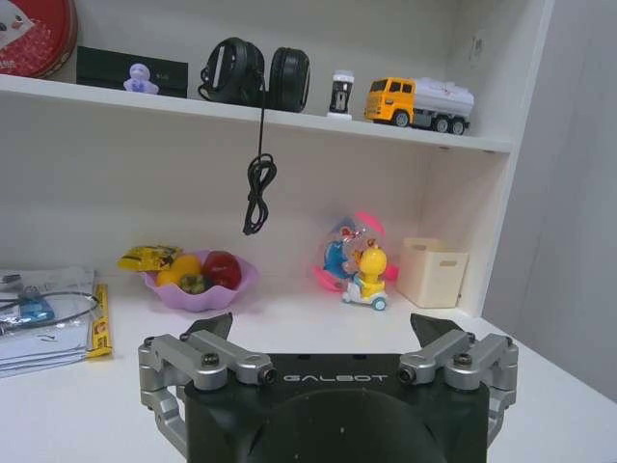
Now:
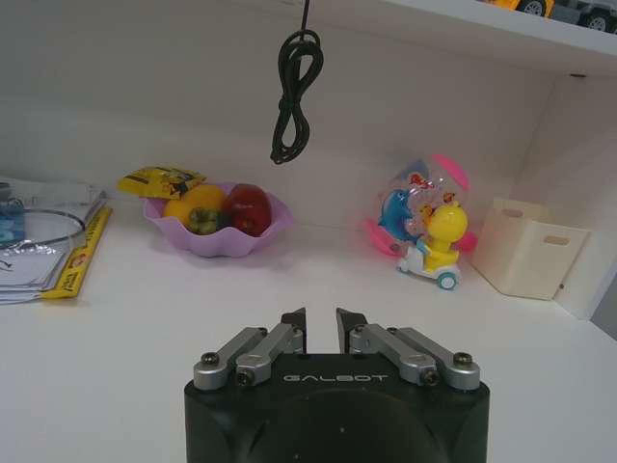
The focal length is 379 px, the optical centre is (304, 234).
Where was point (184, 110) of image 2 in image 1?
[161, 198]
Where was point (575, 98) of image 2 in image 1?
[445, 163]
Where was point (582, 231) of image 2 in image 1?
[464, 254]
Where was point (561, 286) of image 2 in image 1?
[459, 296]
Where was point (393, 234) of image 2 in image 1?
[335, 275]
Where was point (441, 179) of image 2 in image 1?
[363, 230]
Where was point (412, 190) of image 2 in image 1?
[344, 240]
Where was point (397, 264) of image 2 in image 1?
[342, 297]
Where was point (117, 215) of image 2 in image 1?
[112, 289]
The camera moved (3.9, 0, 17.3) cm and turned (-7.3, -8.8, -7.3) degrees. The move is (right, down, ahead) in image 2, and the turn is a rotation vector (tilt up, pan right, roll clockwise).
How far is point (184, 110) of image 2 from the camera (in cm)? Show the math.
Same point in image 1: (161, 198)
Lens distortion: small
With the camera's turn undone = (161, 198) rotated by (7.3, 8.8, 7.3) degrees = (230, 137)
Disparity in x = 230 − 184 = 46 px
Pixels from centre = 230 − 304 = -74 px
Depth = (focal length × move right − pixels from centre × move ahead) / disparity = (379 × 3.9 − (-74) × 17.3) / 46 = (1478.1 − (-1280.2)) / 46 = 2758.3 / 46 = 60.0 cm
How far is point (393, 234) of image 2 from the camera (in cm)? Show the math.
Same point in image 1: (335, 275)
Lens distortion: small
With the camera's turn undone = (335, 275) rotated by (7.3, 8.8, 7.3) degrees = (392, 234)
Disparity in x = 392 − 393 = -1 px, too small to triangulate
Depth ≈ 58.0 cm
